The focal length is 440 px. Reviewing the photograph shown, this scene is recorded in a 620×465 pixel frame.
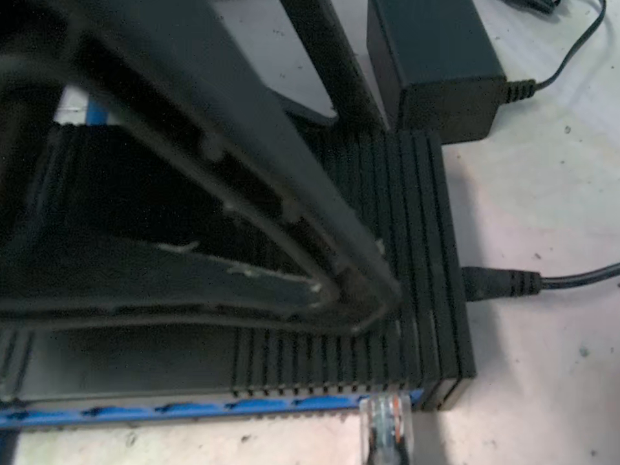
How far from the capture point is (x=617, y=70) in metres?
0.17

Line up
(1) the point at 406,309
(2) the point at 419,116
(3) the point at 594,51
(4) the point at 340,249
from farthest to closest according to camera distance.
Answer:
(3) the point at 594,51
(2) the point at 419,116
(1) the point at 406,309
(4) the point at 340,249

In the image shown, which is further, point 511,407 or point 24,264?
point 511,407

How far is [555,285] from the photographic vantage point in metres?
0.12

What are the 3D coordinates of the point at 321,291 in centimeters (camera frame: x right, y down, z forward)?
(0.3, 1.1, 8.1)

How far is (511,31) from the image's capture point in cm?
18.6

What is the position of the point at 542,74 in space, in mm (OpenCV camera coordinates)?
(94, -59, 171)

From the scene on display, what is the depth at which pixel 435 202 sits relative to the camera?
0.363 ft

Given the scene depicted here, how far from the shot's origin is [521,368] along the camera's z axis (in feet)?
0.36

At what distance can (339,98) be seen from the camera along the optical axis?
12.2cm

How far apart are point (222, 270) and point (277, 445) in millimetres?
52

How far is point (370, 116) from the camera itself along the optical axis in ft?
0.40

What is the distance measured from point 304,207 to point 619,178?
13.6 cm

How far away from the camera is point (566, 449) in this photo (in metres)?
0.10

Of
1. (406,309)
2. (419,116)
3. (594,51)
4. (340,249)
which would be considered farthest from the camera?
(594,51)

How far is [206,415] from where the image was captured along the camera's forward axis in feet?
0.35

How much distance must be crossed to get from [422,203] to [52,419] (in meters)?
0.10

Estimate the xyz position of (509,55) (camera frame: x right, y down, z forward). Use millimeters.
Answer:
(83, -67, 178)

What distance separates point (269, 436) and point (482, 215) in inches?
3.60

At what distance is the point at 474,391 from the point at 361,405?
36 millimetres

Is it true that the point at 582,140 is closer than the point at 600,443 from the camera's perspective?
No

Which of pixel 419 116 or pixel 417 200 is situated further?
pixel 419 116

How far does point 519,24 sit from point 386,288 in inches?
6.33
